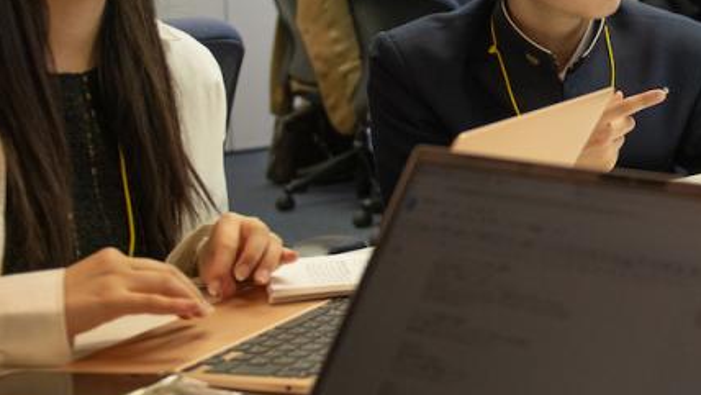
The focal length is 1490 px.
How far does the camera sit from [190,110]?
201cm

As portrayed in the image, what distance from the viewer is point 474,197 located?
1033mm

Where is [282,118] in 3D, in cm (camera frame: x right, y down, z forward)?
(-29, -34, 636)

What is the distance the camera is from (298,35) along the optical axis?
19.9ft

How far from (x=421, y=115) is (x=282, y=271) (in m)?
0.77

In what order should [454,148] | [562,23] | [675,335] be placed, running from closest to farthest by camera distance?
[675,335]
[454,148]
[562,23]

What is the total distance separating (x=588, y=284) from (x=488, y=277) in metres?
0.07

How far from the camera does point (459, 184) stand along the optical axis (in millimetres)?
1047

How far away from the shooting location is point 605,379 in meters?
0.93

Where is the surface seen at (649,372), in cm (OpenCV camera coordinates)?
(18, 11, 92)

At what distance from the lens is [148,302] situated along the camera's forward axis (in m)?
1.43

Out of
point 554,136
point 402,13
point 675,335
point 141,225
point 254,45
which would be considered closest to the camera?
point 675,335

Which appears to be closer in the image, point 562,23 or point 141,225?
point 141,225

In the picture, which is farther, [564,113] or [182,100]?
[182,100]

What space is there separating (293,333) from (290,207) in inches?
175

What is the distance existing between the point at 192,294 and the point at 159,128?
48 cm

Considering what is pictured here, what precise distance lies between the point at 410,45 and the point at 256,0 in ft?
16.0

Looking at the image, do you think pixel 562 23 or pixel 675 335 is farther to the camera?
pixel 562 23

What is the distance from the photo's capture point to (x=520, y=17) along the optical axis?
8.22 ft

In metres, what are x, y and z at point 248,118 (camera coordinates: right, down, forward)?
(-0.51, -0.39, 7.38)

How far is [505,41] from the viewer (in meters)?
2.49

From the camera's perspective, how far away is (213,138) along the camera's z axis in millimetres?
2050

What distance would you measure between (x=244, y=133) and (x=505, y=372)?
641 cm
